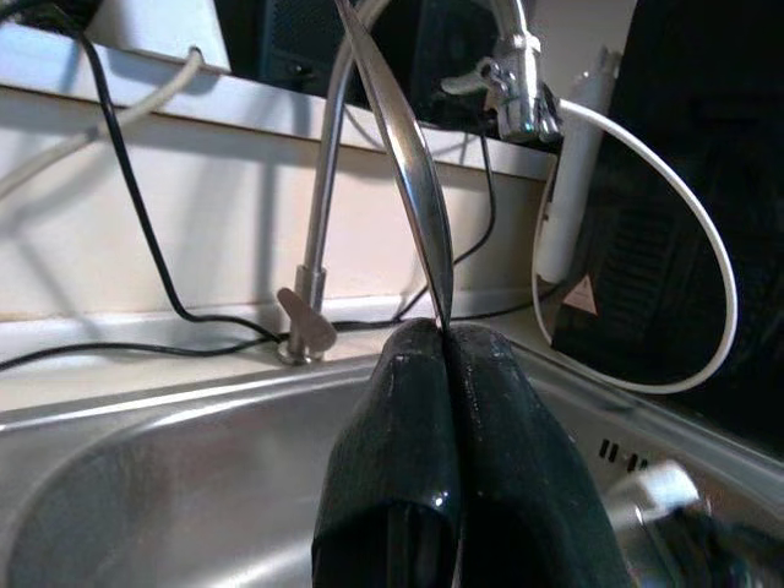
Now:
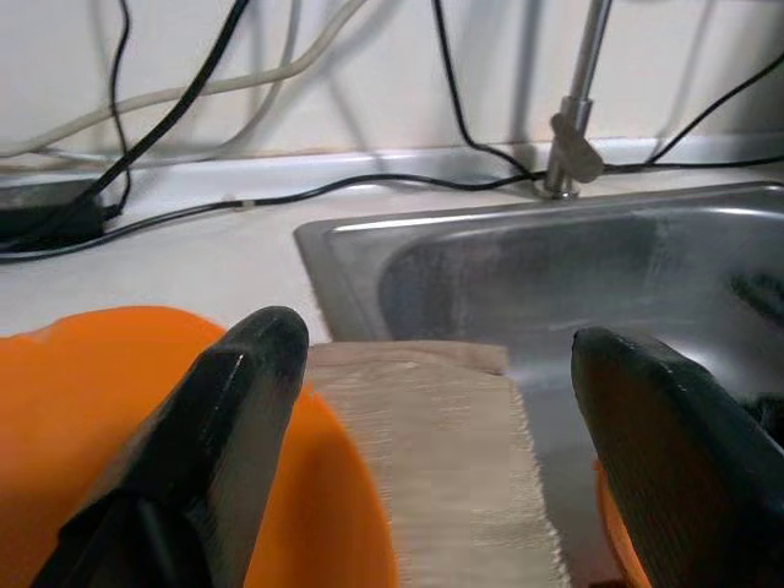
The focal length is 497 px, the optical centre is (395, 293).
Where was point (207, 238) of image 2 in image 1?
out of view
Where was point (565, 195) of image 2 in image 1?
[308, 360]
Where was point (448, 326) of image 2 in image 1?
[168, 524]
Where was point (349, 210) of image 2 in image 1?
[35, 393]
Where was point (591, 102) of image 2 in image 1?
[324, 272]
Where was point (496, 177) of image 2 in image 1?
[240, 338]
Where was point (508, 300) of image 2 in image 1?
[245, 481]
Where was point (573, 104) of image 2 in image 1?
[307, 274]
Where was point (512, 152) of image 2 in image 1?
[256, 313]
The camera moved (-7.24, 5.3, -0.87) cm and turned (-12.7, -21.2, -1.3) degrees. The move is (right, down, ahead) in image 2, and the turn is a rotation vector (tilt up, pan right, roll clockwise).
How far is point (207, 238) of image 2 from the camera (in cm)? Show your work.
Match in image 1: out of view, so can't triangulate
Estimated depth: about 38.9 cm
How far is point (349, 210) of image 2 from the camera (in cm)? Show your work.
Match in image 1: (35, 393)
Lens distortion: small
Corrected for the turn = (35, 393) rotated by (12.7, 21.2, 1.3) degrees = (267, 269)
Shift in x = 267 - 349 = -82 px
Pixels from centre = 267 - 395 = -128 px
Depth = (focal length * move right - pixels from centre * move ahead) / shift = (497 * (-7.24) - (-128) * (-0.87)) / (-82) = (-3598.28 - 111.36) / (-82) = -3709.64 / (-82) = 45.2 cm
